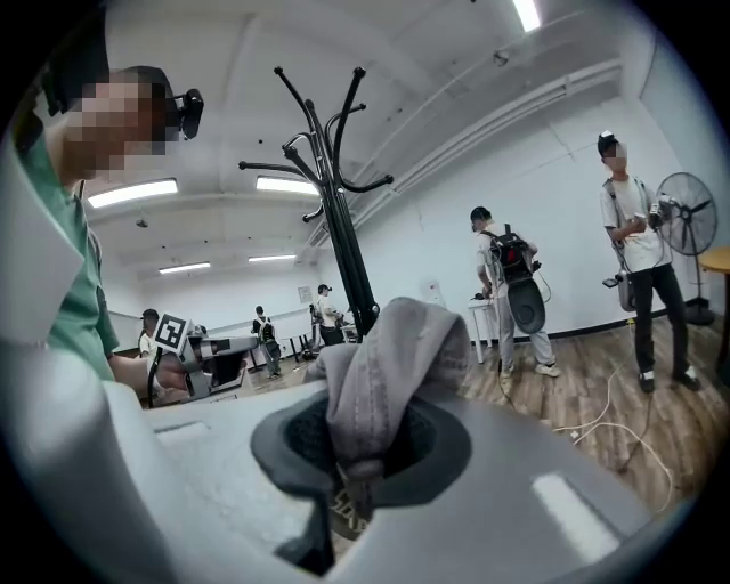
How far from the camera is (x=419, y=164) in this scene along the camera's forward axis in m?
2.179

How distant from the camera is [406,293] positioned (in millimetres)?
3453

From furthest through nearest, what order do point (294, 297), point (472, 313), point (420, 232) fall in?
point (294, 297) > point (420, 232) > point (472, 313)

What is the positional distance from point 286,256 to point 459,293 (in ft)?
13.899

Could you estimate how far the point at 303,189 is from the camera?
2.180 m

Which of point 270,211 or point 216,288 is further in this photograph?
point 216,288

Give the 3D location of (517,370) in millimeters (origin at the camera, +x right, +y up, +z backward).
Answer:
(1666, -872, -1434)

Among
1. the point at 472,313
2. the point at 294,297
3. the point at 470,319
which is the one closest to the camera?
the point at 472,313

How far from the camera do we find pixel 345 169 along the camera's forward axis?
9.734 ft

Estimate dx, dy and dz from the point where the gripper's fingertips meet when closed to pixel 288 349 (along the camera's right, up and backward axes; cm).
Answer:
(-248.9, -182.6, -498.2)

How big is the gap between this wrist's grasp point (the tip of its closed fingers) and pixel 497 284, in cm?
175.3

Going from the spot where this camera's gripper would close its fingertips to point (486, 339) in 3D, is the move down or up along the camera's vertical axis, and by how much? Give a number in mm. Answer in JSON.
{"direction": "down", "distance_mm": 715}

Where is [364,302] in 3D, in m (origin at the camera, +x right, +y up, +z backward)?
(-0.003, -0.022, -0.314)

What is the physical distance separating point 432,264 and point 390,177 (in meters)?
2.807

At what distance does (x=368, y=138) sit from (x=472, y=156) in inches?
69.52

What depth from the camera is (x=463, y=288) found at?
2.559m

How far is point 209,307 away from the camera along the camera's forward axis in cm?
392.9

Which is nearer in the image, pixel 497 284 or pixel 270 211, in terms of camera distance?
pixel 497 284

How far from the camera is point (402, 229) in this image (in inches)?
130.54

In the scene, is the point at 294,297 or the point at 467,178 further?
the point at 294,297

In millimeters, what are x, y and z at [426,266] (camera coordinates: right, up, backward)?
(1096, 451, -3029)

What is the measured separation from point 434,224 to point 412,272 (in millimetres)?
983

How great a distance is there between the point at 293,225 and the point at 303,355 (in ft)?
12.199

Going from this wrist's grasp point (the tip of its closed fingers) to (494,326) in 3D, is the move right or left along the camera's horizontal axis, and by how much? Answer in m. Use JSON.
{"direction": "right", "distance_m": 1.971}

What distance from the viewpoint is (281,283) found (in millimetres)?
5355

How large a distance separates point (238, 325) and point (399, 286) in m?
4.683

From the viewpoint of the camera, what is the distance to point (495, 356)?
1.913m
